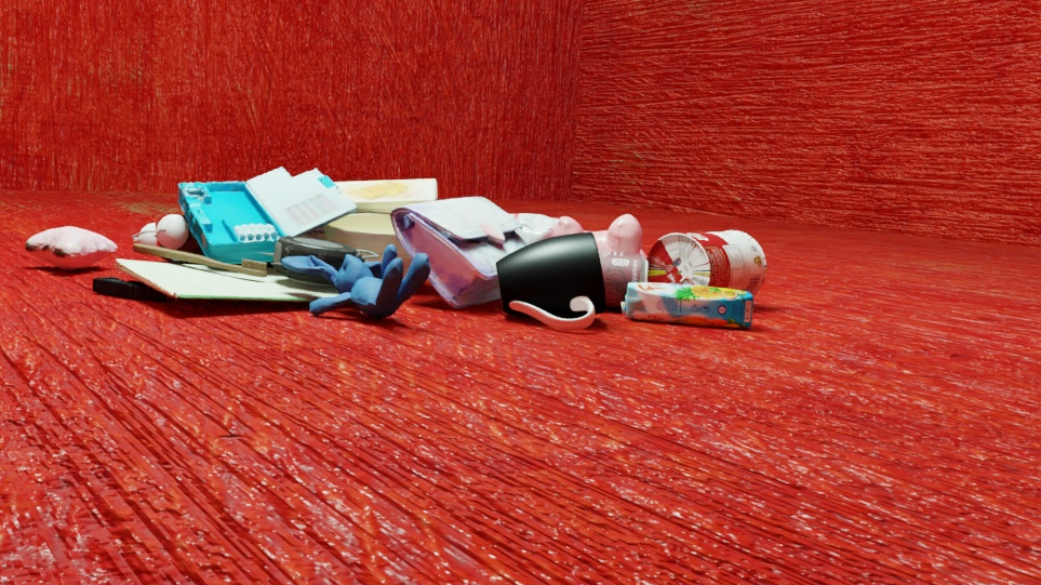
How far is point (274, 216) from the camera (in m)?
1.18
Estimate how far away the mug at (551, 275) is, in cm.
98.4
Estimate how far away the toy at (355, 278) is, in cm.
97.0
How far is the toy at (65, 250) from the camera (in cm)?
120.8
